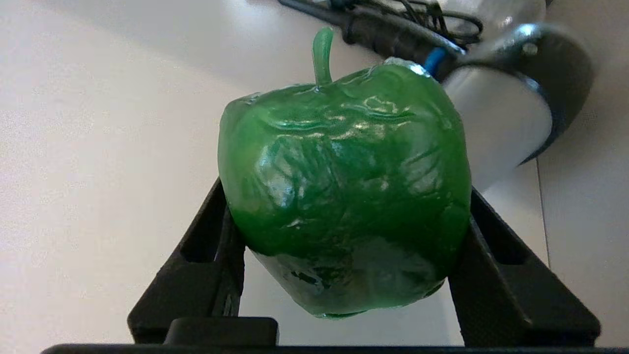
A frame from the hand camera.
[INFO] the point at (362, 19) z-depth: 11 in
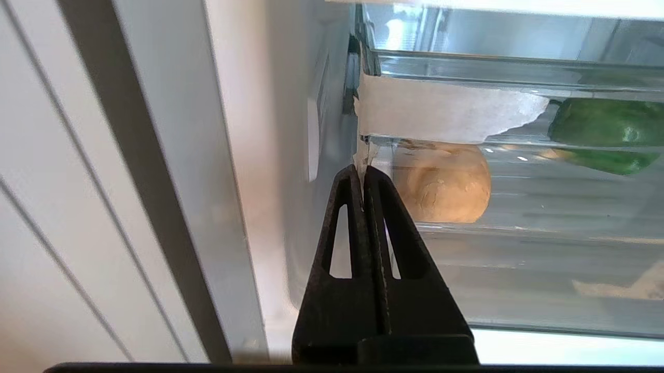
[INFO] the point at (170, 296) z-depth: 11 in
